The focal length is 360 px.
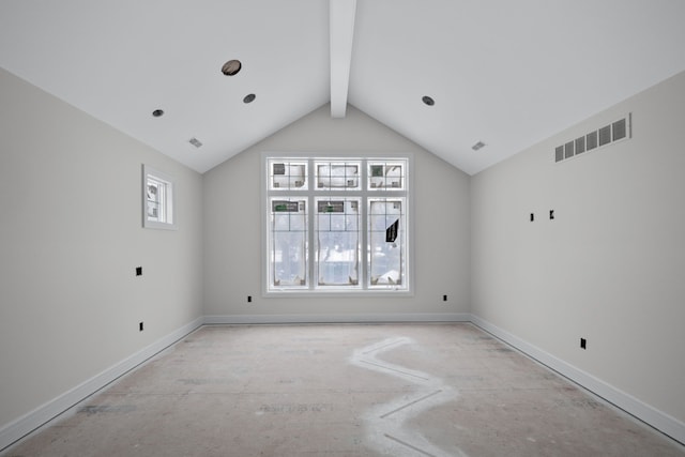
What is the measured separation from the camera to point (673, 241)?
7.95ft

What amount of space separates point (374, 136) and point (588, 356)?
13.3 ft

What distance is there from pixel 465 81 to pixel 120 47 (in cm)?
307

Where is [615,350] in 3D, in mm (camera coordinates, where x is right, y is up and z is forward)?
(2176, -971, 2889)

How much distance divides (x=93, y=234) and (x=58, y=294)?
62 cm

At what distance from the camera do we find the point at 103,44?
8.56ft

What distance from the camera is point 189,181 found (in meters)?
5.25

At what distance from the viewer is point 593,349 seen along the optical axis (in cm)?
312

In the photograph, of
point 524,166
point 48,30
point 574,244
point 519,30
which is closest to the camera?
point 48,30

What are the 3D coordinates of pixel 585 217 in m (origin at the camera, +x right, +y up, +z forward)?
(2.18, 0.10, 3.25)

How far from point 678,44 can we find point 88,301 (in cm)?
468

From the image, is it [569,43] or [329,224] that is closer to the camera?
[569,43]

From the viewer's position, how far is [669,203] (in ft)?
8.06

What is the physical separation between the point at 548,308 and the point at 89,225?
4.47 metres

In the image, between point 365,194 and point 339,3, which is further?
point 365,194

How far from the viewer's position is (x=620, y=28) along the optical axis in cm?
237

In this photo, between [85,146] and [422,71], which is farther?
[422,71]

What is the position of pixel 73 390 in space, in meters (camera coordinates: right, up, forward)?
(-2.14, -1.28, 2.88)

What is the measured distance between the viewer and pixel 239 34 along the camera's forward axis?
326 centimetres

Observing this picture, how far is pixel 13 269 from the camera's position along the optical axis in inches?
94.3

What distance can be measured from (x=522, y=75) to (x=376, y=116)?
2.69 m

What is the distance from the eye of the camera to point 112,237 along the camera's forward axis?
3465 mm

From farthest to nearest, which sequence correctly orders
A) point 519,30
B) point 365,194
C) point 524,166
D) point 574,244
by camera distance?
point 365,194 > point 524,166 > point 574,244 > point 519,30
